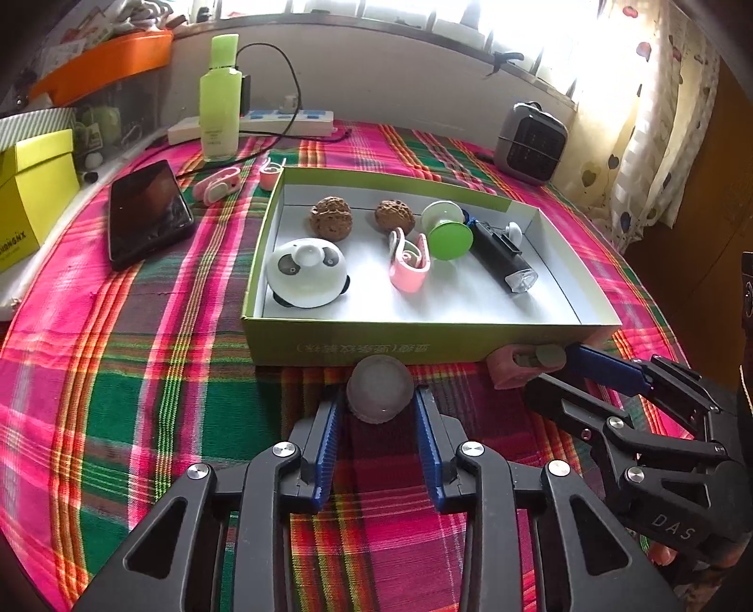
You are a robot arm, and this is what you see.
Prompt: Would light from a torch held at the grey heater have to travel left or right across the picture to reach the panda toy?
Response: left

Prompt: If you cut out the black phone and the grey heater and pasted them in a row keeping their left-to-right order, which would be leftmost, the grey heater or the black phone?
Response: the black phone

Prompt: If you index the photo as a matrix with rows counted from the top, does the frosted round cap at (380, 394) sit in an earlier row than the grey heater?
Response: no

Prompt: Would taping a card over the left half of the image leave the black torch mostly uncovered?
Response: yes

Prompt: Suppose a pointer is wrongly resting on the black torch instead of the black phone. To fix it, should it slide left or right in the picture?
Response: left

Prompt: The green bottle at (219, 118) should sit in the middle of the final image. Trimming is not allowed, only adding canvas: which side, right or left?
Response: left

